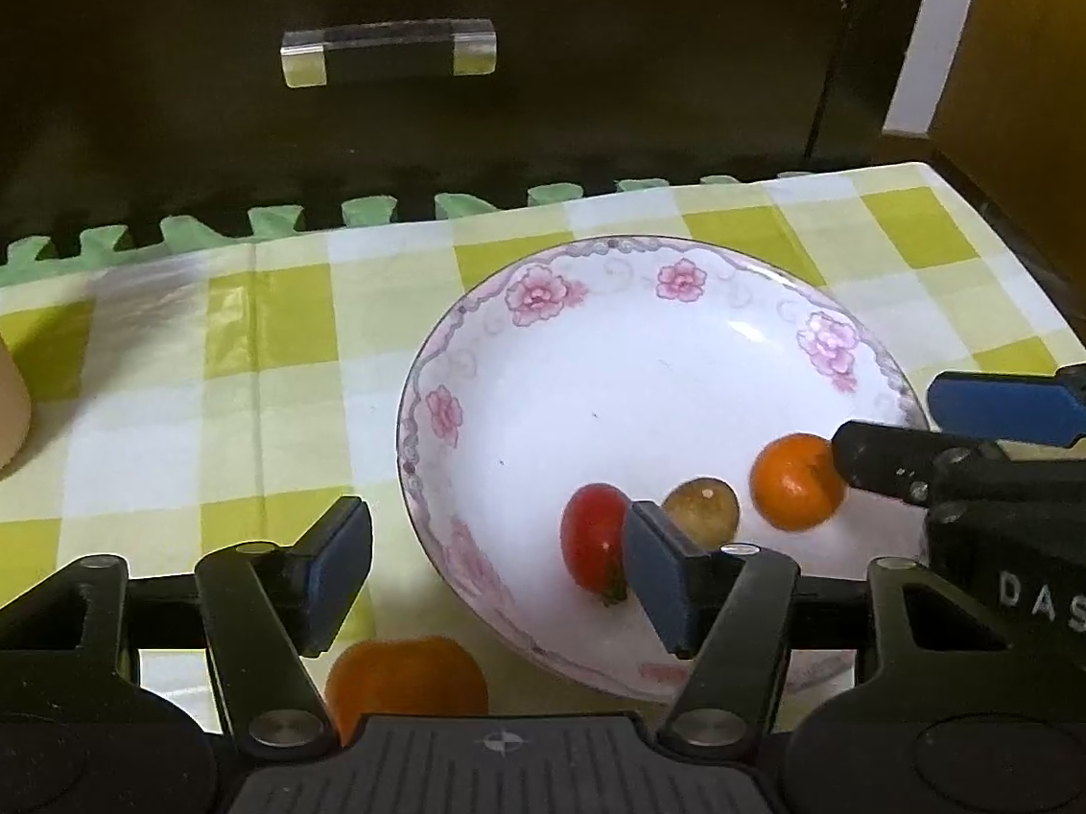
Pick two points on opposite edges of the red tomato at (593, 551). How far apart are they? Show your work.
Actual span ≈ 3.3 cm
Endpoints: (592, 592), (596, 483)
Apparent span = sqrt((596 - 592)^2 + (592 - 483)^2) = 109 px
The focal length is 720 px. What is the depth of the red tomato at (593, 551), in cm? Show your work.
Distance = focal length * actual span / apparent span = 720 * 3.3 / 109 = 21.8 cm
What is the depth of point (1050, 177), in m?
0.63
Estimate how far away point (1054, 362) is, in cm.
28.7
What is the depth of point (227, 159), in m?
0.32
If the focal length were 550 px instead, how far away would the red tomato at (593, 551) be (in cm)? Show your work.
Distance = focal length * actual span / apparent span = 550 * 3.3 / 109 = 16.7 cm
